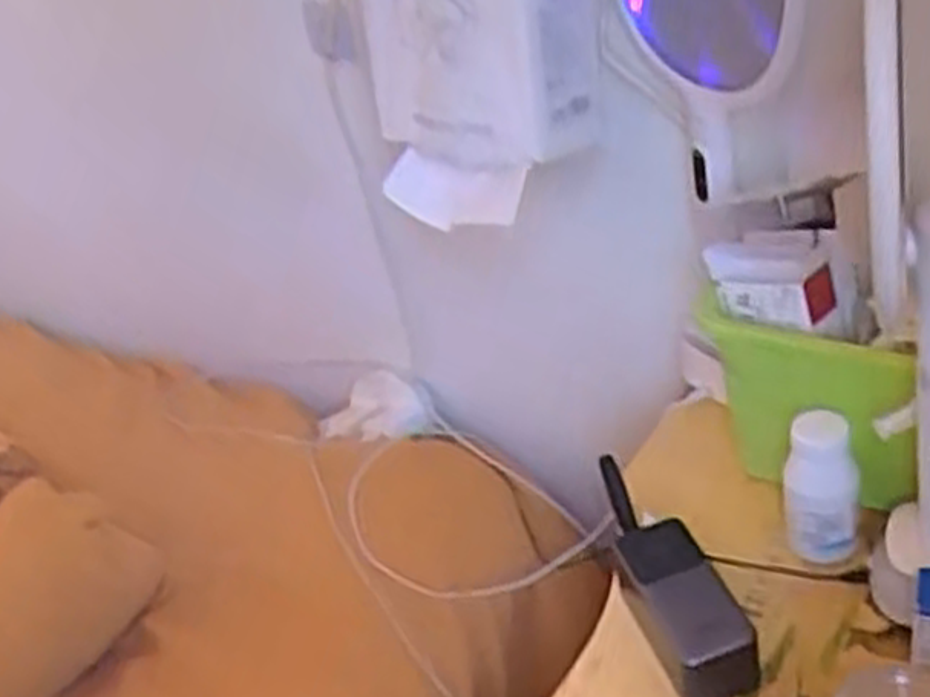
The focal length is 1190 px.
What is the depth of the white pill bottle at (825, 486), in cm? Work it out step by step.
Opposite edges: (822, 408), (821, 565)
Physical span ≈ 11.2 cm
Apparent span = √((822 − 821)² + (565 − 408)²) = 157 px
Depth = focal length × physical span ÷ apparent span = 1190 × 11.2 ÷ 157 = 84.9 cm
